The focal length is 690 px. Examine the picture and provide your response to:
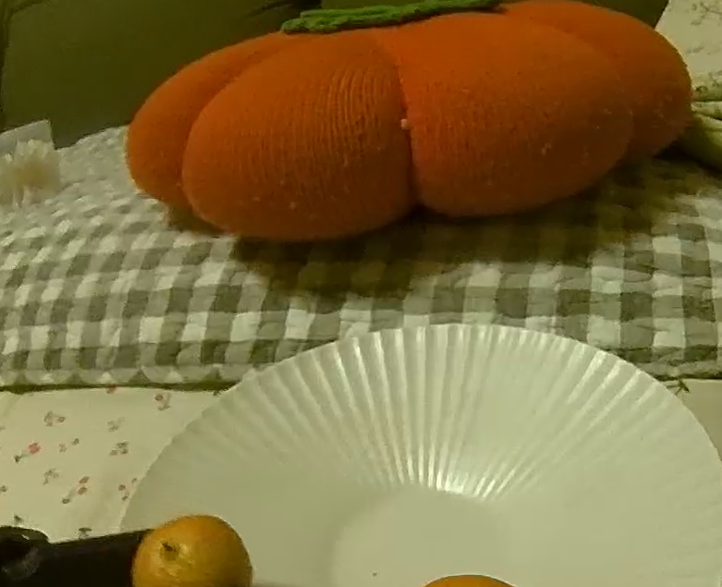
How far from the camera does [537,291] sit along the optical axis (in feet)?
1.084

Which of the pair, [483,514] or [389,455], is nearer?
[483,514]

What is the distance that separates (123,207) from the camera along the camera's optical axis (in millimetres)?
493

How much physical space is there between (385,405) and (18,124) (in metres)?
1.005

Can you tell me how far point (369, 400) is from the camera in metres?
0.297

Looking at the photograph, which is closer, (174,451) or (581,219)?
(174,451)

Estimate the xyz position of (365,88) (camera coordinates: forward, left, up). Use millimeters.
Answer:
(338, 0, 104)

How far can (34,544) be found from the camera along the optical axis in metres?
0.173

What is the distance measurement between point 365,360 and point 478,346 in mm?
51

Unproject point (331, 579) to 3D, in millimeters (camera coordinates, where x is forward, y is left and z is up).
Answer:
(235, 13, -102)

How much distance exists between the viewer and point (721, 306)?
0.296 meters

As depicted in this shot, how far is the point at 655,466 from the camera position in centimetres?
21.8

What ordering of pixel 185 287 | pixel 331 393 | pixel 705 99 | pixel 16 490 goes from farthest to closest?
pixel 705 99, pixel 185 287, pixel 16 490, pixel 331 393

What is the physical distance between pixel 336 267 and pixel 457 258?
0.065 m

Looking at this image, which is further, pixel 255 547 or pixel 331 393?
pixel 331 393

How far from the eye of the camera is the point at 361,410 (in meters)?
0.294

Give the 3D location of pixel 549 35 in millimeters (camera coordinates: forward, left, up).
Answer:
(344, -93, 142)

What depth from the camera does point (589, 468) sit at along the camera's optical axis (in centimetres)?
23.8

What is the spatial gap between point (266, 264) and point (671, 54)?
0.896 feet

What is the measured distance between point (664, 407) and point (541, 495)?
0.057 m

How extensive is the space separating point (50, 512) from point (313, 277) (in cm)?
18.3

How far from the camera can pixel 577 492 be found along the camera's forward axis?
0.234 metres

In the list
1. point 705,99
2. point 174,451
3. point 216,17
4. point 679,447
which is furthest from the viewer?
point 216,17
